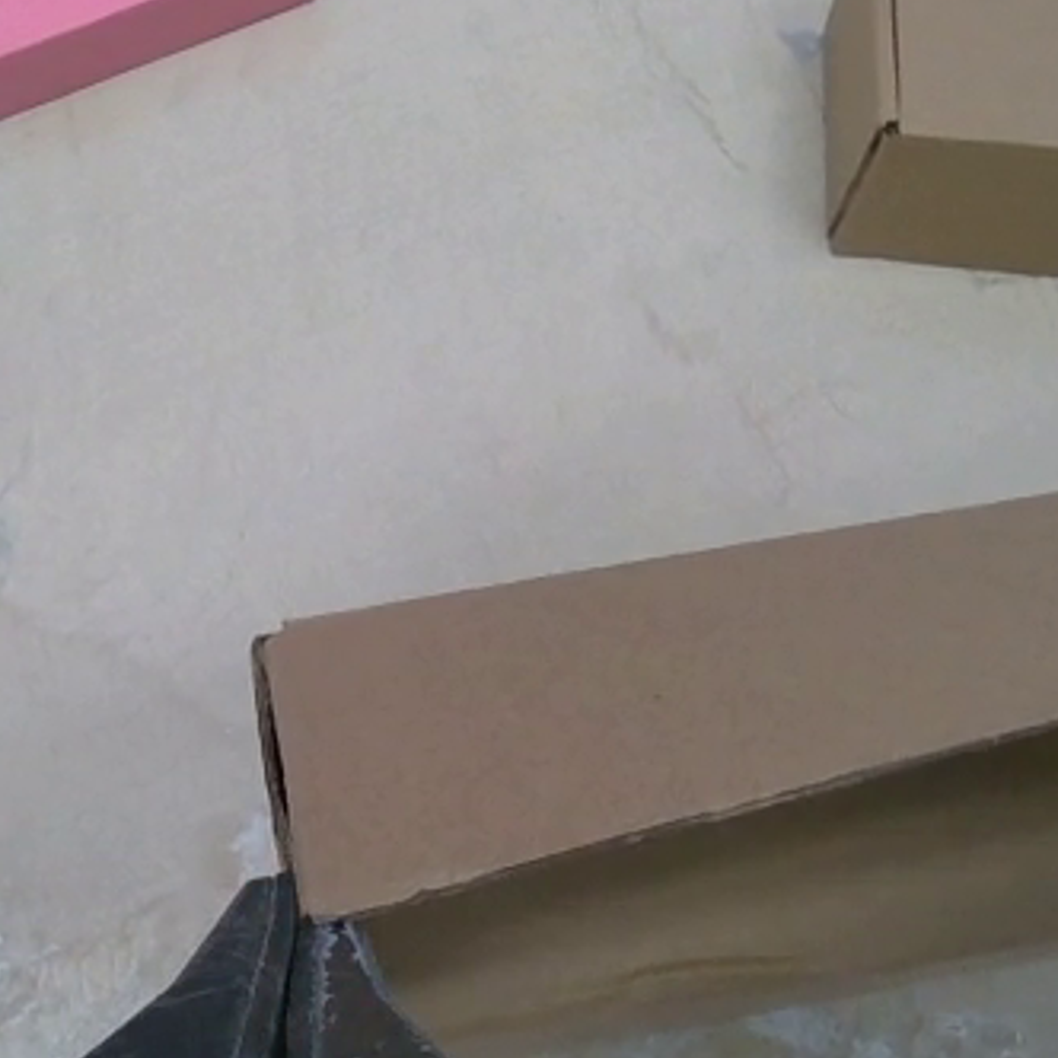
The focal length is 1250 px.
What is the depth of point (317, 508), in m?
0.384
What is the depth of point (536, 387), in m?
0.398
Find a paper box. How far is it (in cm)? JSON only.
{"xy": [46, 17], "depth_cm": 41.2}
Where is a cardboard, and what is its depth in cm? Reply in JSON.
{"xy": [811, 766], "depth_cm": 14.7}
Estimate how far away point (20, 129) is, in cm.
42.8
